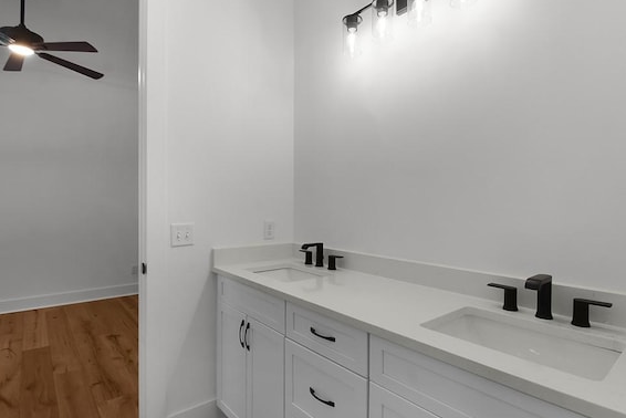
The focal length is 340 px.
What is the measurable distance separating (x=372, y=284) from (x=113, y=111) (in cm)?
399

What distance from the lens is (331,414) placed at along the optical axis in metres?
1.16

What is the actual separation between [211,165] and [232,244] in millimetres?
466

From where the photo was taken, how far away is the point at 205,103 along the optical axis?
1900 millimetres

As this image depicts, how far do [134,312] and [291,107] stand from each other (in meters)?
2.86

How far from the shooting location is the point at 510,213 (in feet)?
4.04

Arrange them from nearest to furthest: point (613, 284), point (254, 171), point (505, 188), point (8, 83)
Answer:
point (613, 284) → point (505, 188) → point (254, 171) → point (8, 83)

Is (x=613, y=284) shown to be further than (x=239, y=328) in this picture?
No

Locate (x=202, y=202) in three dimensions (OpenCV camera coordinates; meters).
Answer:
(-0.59, -0.03, 1.89)

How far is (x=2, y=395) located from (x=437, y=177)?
2.81 meters

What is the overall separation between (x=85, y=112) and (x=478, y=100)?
422cm

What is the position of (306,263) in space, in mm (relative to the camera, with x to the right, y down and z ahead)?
(-32, 316, 1981)

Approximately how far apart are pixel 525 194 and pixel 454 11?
0.81m

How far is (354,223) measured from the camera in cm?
184

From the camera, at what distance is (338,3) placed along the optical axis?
193 centimetres

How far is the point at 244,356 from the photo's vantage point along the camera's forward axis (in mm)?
1651

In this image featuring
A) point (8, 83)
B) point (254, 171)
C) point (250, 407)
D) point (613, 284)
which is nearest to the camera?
point (613, 284)

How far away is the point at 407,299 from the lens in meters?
1.29

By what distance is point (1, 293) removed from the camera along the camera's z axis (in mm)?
3648

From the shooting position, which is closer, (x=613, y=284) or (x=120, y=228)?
(x=613, y=284)

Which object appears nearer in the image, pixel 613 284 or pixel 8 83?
pixel 613 284

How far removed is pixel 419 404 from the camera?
888 mm

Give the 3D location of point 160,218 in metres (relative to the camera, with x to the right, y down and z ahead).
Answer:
(-0.75, 0.05, 1.74)
